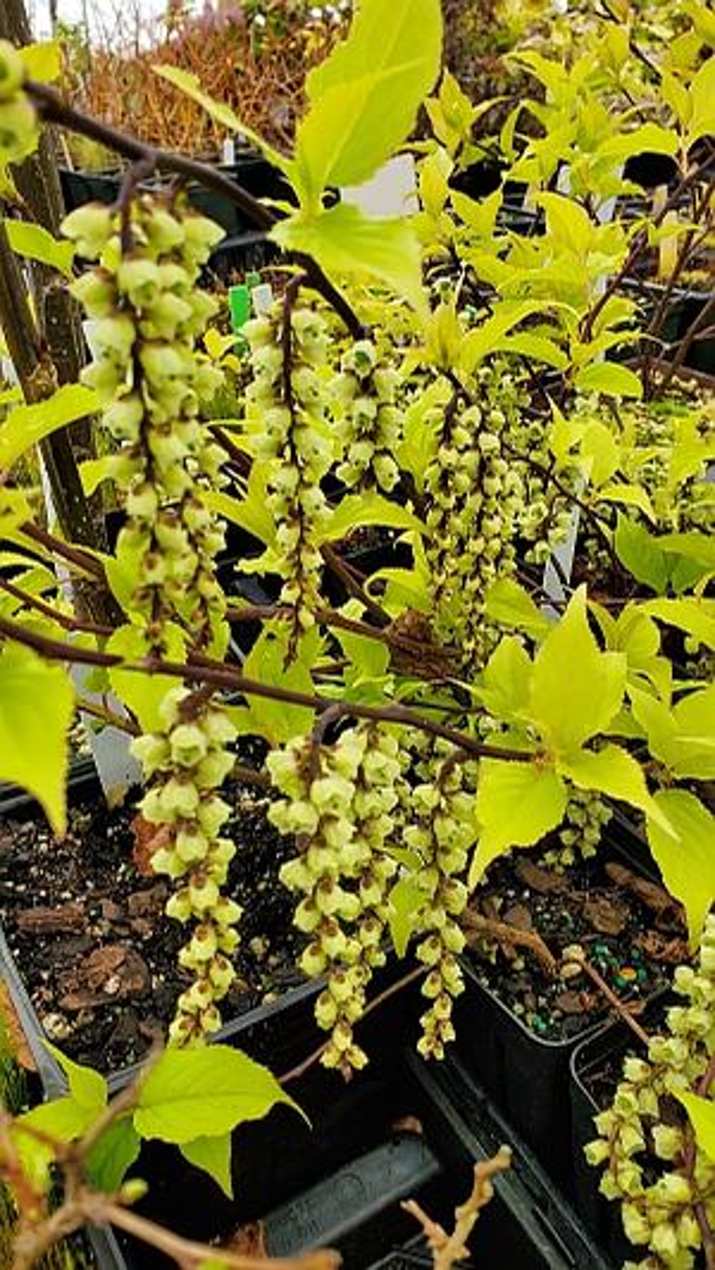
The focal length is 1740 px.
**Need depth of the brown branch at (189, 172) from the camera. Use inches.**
19.0

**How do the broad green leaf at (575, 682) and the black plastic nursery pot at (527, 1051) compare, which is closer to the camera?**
broad green leaf

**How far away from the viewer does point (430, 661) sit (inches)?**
28.6

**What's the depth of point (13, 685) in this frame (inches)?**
19.4

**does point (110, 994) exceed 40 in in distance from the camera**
No.

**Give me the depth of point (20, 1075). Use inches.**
29.8

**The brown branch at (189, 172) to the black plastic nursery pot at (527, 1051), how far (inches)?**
16.2

